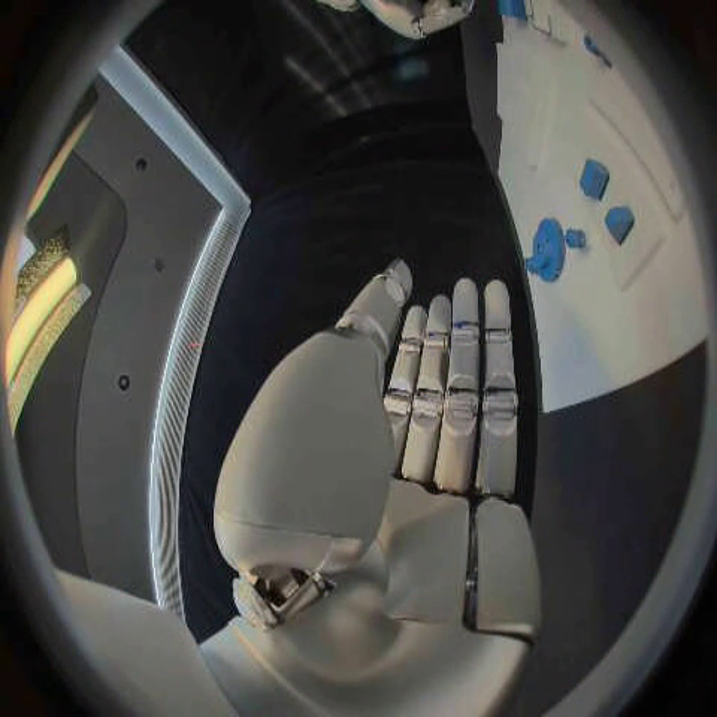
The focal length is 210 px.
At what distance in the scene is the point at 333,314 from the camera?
816mm

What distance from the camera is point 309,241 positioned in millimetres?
1033

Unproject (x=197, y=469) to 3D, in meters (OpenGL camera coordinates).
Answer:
(-0.980, -0.545, -0.909)

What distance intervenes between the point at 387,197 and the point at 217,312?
4.223 ft

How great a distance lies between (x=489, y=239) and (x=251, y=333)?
3.876ft

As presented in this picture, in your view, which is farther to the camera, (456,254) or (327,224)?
(327,224)

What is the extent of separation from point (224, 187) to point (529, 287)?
7.313 ft

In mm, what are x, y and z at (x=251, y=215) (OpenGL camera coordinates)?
(-998, 1042, -1521)

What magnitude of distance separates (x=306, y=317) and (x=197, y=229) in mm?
1365

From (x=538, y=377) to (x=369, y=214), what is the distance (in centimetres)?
94.7

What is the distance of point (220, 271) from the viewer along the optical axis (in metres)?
1.355

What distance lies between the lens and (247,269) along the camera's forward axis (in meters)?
1.223

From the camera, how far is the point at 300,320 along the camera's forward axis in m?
0.878

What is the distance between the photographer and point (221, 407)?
94.1 cm

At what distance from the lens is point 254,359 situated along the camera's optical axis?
36.68 inches

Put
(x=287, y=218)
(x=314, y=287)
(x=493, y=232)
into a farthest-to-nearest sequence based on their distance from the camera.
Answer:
(x=287, y=218), (x=314, y=287), (x=493, y=232)

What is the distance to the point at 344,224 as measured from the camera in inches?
37.99

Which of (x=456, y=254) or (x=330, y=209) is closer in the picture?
(x=456, y=254)

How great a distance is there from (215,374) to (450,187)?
1.533 meters

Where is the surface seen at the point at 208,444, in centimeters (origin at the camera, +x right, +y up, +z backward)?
(-86.8, -39.9, -91.8)

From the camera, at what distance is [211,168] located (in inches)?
47.92

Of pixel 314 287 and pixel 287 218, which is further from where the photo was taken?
pixel 287 218

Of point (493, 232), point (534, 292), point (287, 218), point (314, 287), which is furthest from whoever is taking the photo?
point (287, 218)
